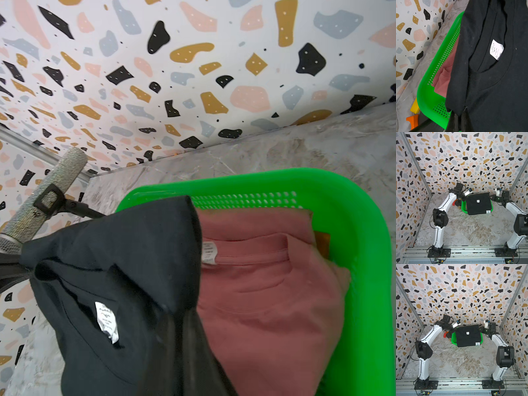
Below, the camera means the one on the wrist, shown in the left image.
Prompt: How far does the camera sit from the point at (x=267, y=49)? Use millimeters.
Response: 277

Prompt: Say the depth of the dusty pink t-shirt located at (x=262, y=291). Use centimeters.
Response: 23.4

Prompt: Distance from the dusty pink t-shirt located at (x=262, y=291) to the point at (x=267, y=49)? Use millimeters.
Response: 262

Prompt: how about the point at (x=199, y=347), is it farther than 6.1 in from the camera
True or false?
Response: False.

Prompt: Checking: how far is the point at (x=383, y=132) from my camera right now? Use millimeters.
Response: 280

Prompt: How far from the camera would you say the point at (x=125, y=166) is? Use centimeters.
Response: 69.8

